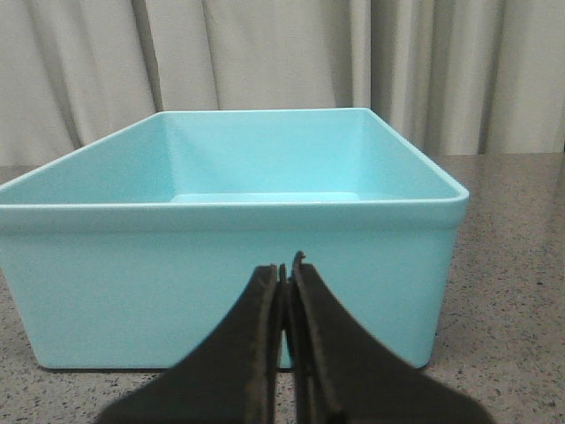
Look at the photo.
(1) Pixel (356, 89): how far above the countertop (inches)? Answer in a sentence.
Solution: Its height is 4in.
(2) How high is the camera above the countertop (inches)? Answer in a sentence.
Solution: The camera is at 7in.
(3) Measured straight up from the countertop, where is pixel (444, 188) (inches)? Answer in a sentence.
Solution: It's 4in up.
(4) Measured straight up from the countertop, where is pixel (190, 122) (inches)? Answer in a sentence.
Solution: Its height is 3in.
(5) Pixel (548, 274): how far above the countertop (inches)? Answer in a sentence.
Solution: Its height is 0in.
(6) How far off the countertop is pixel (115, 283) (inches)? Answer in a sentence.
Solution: Its height is 2in.
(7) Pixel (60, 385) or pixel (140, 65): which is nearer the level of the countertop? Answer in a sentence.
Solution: It's pixel (60, 385).
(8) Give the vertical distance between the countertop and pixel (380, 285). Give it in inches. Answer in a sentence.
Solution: It's 2in up.
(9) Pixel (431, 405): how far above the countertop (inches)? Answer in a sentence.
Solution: Its height is 5in.
